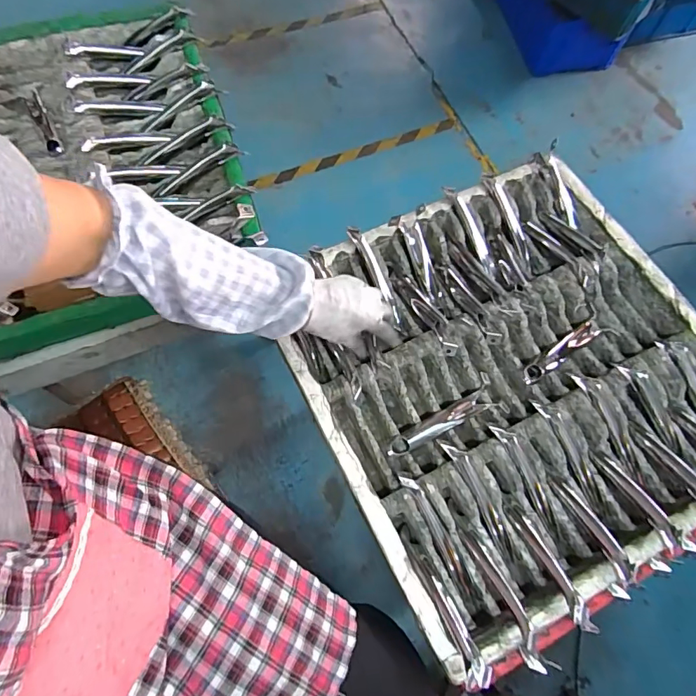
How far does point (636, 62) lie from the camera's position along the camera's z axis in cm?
168.9

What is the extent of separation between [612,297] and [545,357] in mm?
159

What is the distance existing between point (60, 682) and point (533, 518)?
1.654 ft

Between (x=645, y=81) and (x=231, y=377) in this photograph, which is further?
(x=645, y=81)

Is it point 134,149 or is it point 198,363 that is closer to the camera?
point 134,149

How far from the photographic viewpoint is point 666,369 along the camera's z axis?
630 mm

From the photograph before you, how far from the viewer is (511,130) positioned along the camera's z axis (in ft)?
5.181

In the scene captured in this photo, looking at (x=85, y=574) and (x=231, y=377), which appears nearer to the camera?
(x=85, y=574)

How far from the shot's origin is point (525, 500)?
58.6 cm

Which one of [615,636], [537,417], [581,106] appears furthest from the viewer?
[581,106]

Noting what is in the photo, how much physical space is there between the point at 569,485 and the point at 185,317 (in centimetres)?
51.4

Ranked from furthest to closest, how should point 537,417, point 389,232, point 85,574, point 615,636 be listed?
point 615,636
point 389,232
point 537,417
point 85,574

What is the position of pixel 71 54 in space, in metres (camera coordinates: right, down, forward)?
(-0.457, -0.484, 0.763)

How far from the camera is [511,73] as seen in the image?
5.395 feet

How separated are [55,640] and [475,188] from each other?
72.8 cm

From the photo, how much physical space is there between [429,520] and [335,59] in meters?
1.683

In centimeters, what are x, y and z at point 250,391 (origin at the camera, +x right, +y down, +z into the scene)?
(-25.9, 11.6, 122.5)

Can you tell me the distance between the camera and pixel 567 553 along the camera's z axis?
23.07 inches

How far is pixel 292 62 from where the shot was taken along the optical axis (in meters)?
1.663

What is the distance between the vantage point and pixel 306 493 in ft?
3.742

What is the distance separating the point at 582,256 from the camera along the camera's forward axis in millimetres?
687

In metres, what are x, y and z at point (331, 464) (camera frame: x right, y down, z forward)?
(-0.041, 0.292, 1.163)

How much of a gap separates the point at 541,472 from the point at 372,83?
153.9 centimetres
